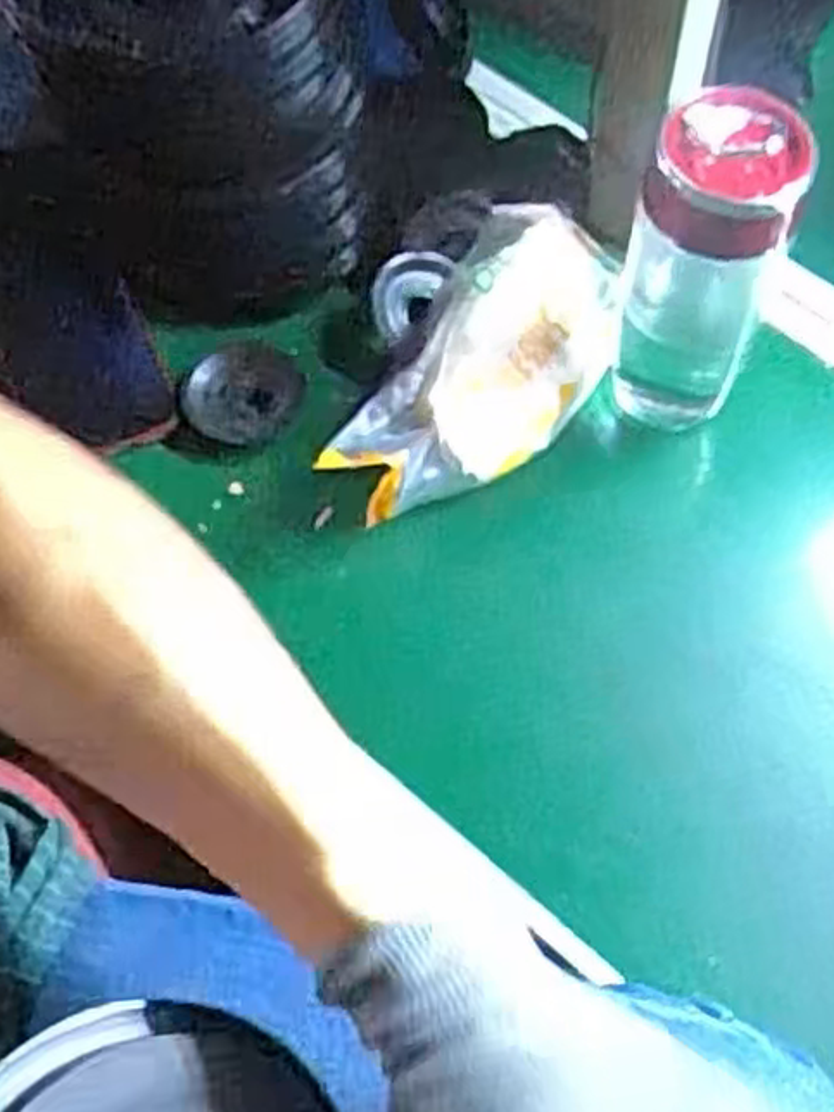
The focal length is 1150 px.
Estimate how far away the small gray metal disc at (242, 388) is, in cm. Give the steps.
Endpoints: (179, 395), (303, 395)
Actual span ≈ 6.4 cm
Span in pixels = 303 - 179 = 124 px
Depth = focal length * actual span / span in pixels = 1150 * 6.4 / 124 = 59.4 cm
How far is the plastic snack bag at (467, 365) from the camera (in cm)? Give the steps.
Endpoints: (315, 470), (579, 225)
Actual span ≈ 18.5 cm
Span in pixels = sqrt((579 - 315)^2 + (470 - 225)^2) = 360 px
Depth = focal length * actual span / span in pixels = 1150 * 18.5 / 360 = 59.1 cm
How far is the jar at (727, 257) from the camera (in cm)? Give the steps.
Endpoints: (757, 88), (650, 425)
Actual span ≈ 16.7 cm
Span in pixels = sqrt((757 - 650)^2 + (425 - 88)^2) = 354 px
Depth = focal length * actual span / span in pixels = 1150 * 16.7 / 354 = 54.3 cm
